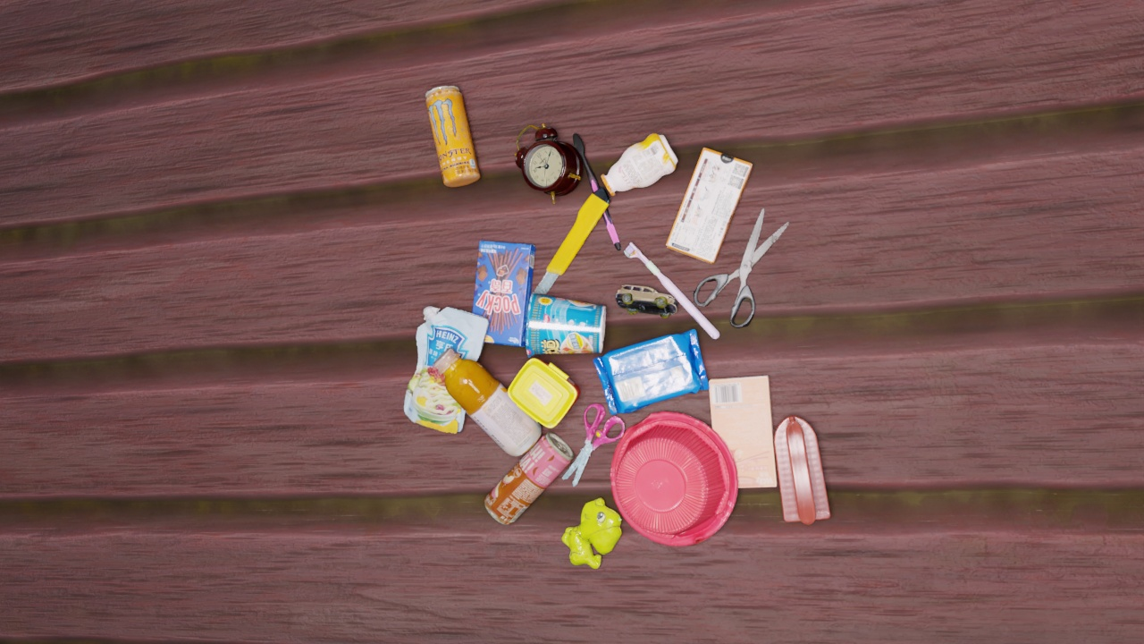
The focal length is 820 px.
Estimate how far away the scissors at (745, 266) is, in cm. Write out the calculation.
Edge pixels: (788, 222), (730, 323)
Actual size parallel to the image plane ≈ 16.9 cm
Size in the image = sqrt((788 - 730)^2 + (323 - 222)^2) = 116 px
Depth = focal length * actual size / size in the image = 820 * 16.9 / 116 = 119.5 cm
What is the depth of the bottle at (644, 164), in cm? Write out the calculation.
Edge pixels: (604, 185), (671, 147)
Actual size parallel to the image plane ≈ 11.2 cm
Size in the image = sqrt((671 - 604)^2 + (185 - 147)^2) = 77 px
Depth = focal length * actual size / size in the image = 820 * 11.2 / 77 = 119.3 cm
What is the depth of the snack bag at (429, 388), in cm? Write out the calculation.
Edge pixels: (457, 308), (427, 427)
Actual size parallel to the image plane ≈ 18.9 cm
Size in the image = sqrt((457 - 427)^2 + (427 - 308)^2) = 123 px
Depth = focal length * actual size / size in the image = 820 * 18.9 / 123 = 126.0 cm
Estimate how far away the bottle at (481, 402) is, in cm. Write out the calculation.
Edge pixels: (440, 355), (531, 447)
Actual size parallel to the image plane ≈ 19.1 cm
Size in the image = sqrt((531 - 440)^2 + (447 - 355)^2) = 129 px
Depth = focal length * actual size / size in the image = 820 * 19.1 / 129 = 121.4 cm
